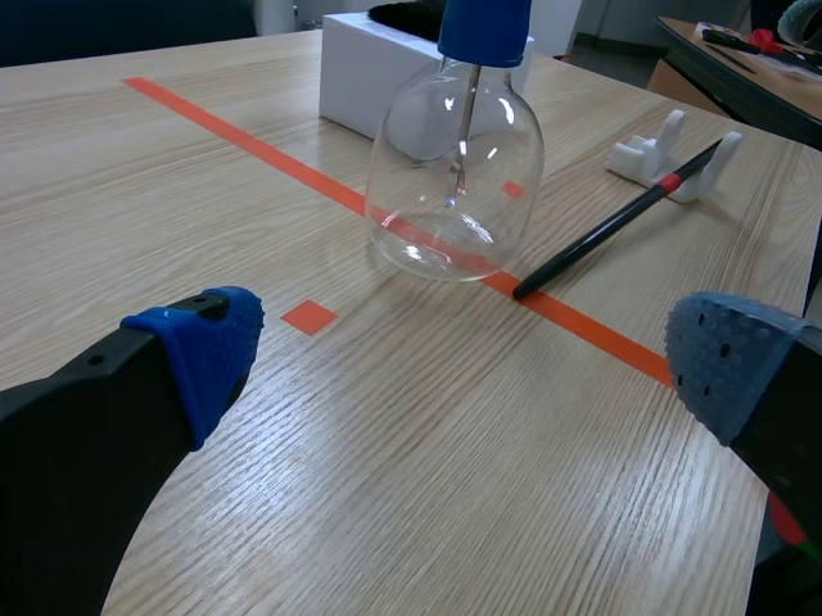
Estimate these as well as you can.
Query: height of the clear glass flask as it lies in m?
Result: 0.103
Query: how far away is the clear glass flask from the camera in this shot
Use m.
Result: 0.241
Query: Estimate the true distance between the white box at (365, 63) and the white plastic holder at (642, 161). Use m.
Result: 0.241
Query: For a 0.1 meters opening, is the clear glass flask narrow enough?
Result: Yep
